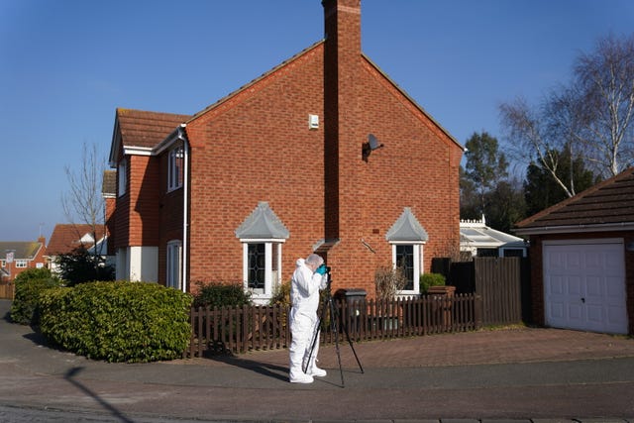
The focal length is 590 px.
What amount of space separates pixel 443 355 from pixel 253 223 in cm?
668

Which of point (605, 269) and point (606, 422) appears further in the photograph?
point (605, 269)

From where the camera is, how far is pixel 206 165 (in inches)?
609

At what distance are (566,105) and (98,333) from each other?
25.3 metres

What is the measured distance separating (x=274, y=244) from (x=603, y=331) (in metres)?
8.33

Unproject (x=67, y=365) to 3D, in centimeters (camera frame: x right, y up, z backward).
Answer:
(-467, -288, -1113)

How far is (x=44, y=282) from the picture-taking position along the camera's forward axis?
20266mm

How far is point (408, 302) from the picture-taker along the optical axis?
45.4 feet

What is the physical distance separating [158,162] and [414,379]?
12494mm

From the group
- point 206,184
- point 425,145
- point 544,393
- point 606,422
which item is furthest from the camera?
point 425,145

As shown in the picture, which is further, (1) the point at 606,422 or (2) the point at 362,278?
(2) the point at 362,278

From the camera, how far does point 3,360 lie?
12.1m

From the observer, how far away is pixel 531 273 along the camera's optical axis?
1561 centimetres

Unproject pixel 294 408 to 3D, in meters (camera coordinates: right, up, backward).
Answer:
(-0.28, -2.50, -7.52)

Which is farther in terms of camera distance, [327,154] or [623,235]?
[327,154]

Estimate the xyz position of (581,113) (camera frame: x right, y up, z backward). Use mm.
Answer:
(12536, 4639, -28109)

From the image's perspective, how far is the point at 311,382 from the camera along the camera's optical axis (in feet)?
29.4

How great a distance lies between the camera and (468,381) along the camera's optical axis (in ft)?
28.7

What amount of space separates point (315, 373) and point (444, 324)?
5.86m

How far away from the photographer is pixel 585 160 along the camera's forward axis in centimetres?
2977

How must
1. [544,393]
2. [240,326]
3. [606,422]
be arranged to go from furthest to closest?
[240,326] > [544,393] > [606,422]

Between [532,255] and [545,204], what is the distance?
17.9 m

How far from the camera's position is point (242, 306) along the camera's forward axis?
12727mm
